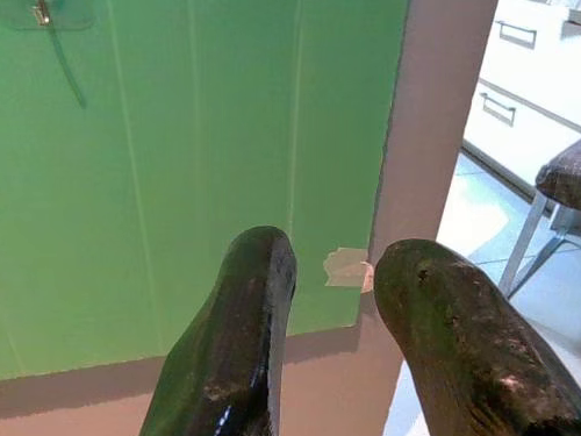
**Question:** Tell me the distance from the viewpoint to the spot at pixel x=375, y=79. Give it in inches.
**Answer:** About 13.9 in.

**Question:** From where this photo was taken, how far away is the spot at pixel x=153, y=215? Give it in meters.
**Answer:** It's roughly 0.369 m from the lens.

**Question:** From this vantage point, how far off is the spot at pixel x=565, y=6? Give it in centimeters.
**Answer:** The depth is 118.4 cm.

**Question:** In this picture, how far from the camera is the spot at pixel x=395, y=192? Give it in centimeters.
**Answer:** Estimated at 42.1 cm.

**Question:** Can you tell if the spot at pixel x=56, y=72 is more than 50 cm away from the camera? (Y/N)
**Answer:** N.

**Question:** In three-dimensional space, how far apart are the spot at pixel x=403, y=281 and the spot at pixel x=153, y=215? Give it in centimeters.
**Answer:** It's about 31.1 cm.

